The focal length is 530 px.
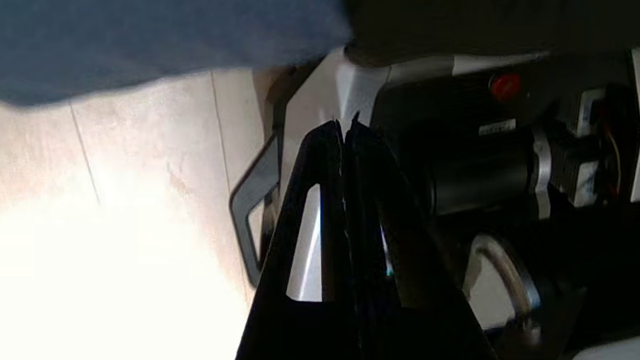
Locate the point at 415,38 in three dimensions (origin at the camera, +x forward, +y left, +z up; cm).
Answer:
(19.0, -3.4, 5.1)

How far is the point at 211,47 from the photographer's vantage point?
7.03 inches

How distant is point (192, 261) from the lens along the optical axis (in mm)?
891

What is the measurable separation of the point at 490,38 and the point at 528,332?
198mm

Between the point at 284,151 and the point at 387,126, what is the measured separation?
0.110 m

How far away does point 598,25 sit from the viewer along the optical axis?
19.6 centimetres

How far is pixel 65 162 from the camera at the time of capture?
0.747m

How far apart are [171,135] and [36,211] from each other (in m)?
0.242

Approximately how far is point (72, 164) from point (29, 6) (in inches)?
26.17

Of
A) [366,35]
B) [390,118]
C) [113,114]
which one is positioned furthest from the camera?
[113,114]

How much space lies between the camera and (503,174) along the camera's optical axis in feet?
2.006

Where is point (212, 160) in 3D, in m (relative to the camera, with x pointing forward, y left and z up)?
(0.789, 0.163, 0.029)

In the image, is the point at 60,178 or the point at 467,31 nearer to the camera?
the point at 467,31

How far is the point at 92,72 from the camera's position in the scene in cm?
18.3

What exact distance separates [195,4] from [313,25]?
1.61 inches

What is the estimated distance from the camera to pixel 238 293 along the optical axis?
0.946 meters

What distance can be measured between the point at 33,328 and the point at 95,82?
879 millimetres

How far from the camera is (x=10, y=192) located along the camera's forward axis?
756 mm

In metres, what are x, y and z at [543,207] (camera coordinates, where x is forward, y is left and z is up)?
(0.664, -0.272, -0.033)

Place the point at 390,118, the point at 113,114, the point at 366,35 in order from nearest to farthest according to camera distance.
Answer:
the point at 366,35 → the point at 390,118 → the point at 113,114

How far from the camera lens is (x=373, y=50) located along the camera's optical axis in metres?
0.197

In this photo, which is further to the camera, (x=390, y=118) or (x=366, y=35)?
(x=390, y=118)

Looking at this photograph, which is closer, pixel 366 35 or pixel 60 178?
pixel 366 35
